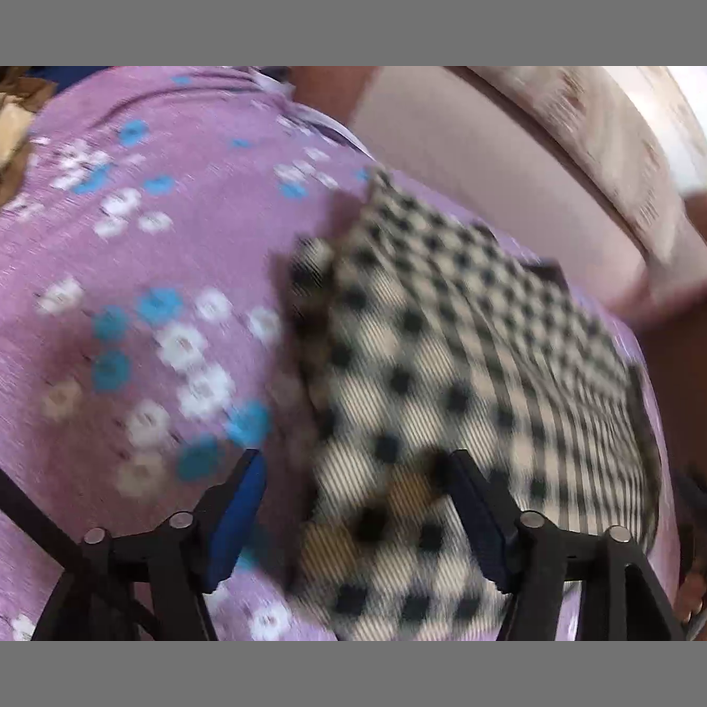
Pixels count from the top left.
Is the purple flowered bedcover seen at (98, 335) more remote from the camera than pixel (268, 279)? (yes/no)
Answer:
No.
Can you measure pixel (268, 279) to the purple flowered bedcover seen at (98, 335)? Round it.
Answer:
11 cm.
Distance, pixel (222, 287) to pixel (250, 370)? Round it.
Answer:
5 cm.
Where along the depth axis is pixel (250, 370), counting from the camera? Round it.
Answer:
16 cm.
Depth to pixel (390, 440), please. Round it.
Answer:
12 cm.
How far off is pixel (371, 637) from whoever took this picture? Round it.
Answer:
9 cm.
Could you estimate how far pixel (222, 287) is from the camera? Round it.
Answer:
17 cm.
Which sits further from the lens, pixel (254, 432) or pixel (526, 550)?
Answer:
Pixel (254, 432).
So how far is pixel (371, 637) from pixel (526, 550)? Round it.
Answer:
7 cm.
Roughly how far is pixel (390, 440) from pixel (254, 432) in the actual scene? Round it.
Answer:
7 cm.
